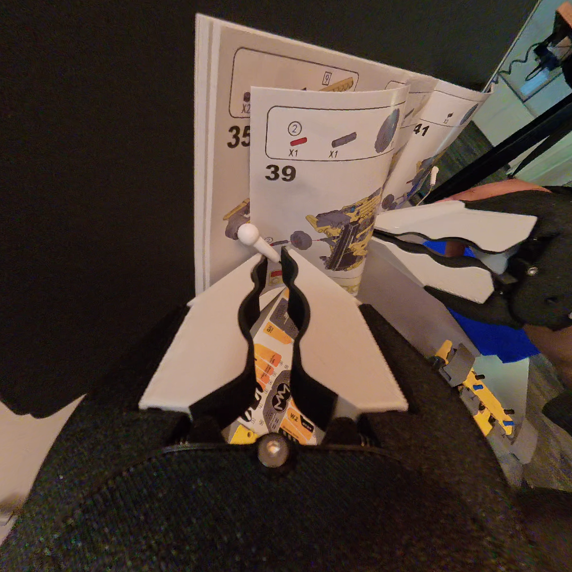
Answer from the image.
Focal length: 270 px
What is the direct line distance between the surface at (125,110) and the surface at (541,146) in cm? Just the number. Answer: 182.0
Is the distance from the camera to the surface at (492,408) greater than the distance to the surface at (287,71)? True or false? Answer: True
Depth-wise, the surface at (541,146) or the surface at (323,246): which comes first? Answer: surface at (323,246)
between the surface at (125,110) and the surface at (376,112) which is further from camera Answer: surface at (376,112)
Estimate the distance from the camera to the surface at (559,268). Measure in cm. Just the number. Answer: 17.1
